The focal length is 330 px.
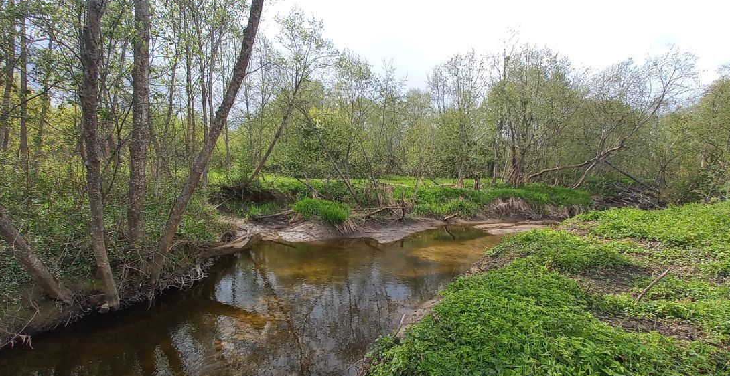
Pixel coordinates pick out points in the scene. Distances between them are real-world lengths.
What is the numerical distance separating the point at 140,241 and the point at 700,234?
48.6ft

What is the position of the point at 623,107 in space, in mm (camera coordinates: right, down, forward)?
(16610, -5161, 21575)

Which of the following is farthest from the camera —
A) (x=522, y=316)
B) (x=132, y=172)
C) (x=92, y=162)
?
(x=132, y=172)

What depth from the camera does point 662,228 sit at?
34.3ft

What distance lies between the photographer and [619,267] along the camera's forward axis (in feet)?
25.2

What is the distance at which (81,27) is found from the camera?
5.33 meters

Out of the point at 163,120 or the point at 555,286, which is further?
the point at 163,120

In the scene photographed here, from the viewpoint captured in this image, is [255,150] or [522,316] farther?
[255,150]

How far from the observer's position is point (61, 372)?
5.28 meters

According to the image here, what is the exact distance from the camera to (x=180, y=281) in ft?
28.2

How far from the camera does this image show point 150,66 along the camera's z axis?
23.3 feet

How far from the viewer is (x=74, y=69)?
6454 millimetres

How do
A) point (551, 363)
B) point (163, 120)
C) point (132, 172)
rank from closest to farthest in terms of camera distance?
point (551, 363)
point (132, 172)
point (163, 120)

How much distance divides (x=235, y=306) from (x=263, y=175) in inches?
497

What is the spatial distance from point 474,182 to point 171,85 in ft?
66.4

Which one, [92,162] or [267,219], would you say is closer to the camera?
[92,162]

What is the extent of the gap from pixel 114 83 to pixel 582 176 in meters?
27.6

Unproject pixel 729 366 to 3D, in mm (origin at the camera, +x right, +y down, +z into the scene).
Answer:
(4243, 2083, 3806)

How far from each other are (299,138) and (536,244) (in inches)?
455

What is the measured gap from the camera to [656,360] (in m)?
3.74

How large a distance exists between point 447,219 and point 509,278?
12.1 m

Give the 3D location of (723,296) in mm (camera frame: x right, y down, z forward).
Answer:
(6216, 1883, 5714)

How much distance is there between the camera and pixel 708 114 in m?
19.1
